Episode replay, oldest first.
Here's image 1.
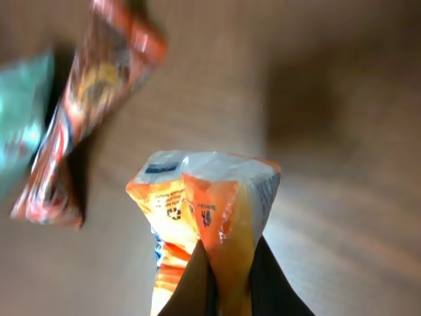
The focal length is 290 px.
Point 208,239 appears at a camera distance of 76 millimetres.
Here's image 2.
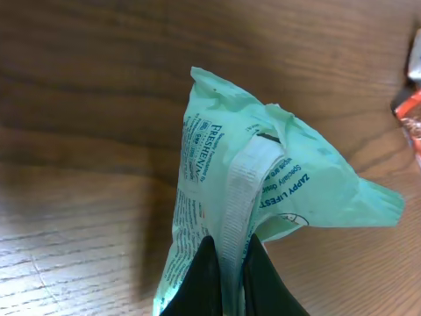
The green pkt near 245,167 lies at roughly 86 millimetres from the camera.
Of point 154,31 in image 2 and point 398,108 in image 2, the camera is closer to point 154,31 in image 2.
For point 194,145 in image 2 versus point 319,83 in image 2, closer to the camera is point 194,145 in image 2.
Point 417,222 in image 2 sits 314 millimetres from the camera.
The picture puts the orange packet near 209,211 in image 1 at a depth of 76 millimetres.
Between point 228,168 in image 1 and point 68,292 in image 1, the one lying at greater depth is point 68,292 in image 1.
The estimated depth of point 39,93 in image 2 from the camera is 125 millimetres.
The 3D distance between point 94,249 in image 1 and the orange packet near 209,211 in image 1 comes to 199 millimetres.
